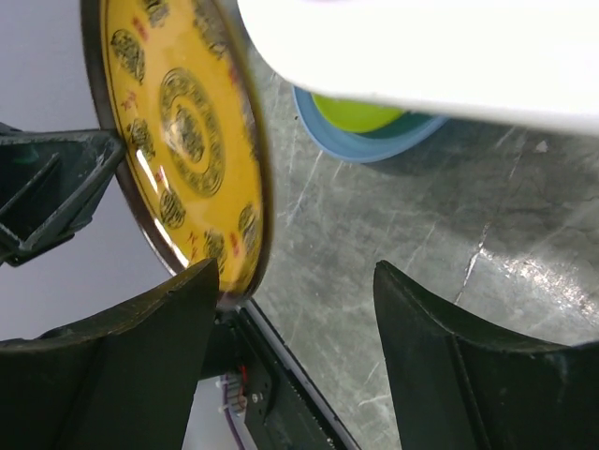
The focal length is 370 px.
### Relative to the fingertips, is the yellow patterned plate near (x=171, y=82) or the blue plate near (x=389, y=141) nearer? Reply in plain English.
I'd say the yellow patterned plate.

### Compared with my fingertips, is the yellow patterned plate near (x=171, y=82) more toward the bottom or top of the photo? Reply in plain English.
The yellow patterned plate near (x=171, y=82) is closer to the top edge than the fingertips.

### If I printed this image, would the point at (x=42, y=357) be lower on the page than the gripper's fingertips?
Yes.

